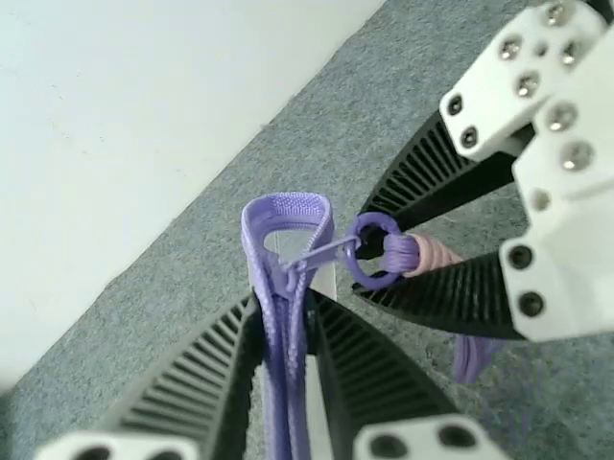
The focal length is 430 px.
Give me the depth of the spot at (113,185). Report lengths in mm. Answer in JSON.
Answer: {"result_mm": 480}
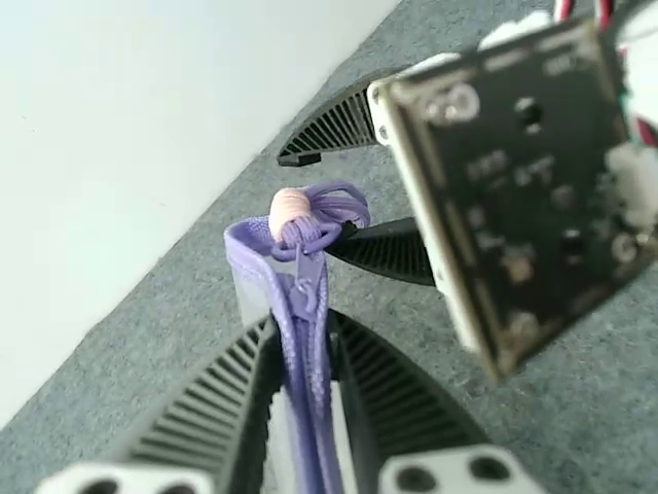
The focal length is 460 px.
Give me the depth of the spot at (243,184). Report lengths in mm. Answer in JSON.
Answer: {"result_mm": 537}
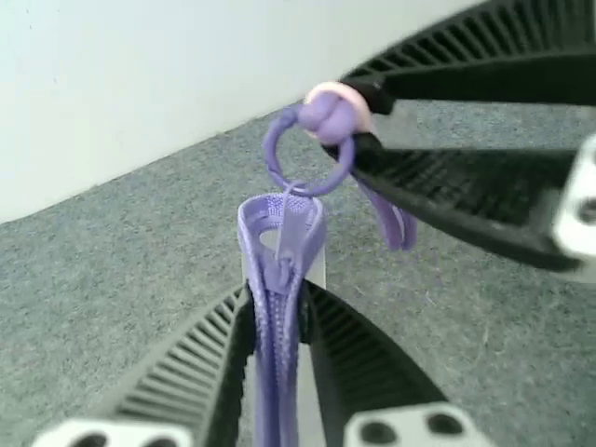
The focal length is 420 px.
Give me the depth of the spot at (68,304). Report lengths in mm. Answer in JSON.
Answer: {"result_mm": 395}
